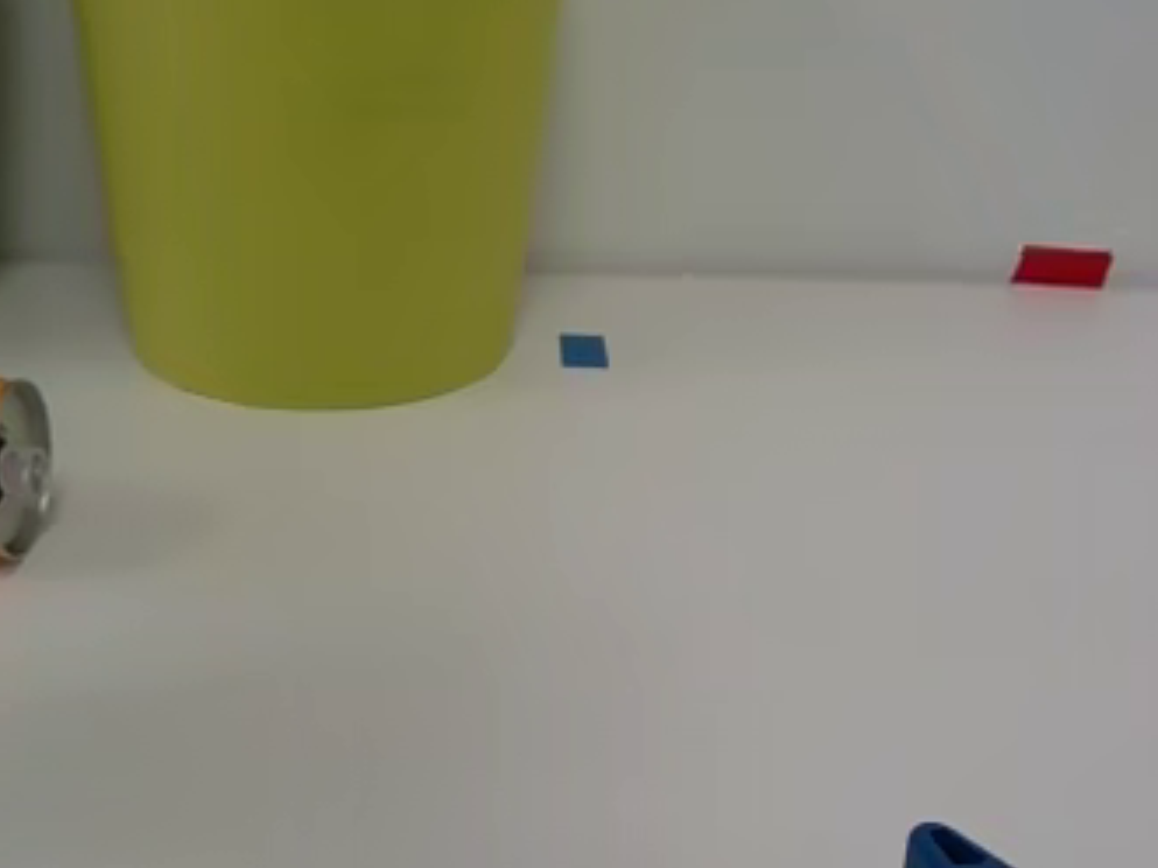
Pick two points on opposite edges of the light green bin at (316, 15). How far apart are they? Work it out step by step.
Actual size ≈ 16.7 cm
Edge pixels: (85, 54), (551, 54)
Size in pixels = 551 - 85 = 466 px
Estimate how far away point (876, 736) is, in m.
0.337
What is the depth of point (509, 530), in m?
0.429
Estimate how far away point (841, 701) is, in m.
0.349
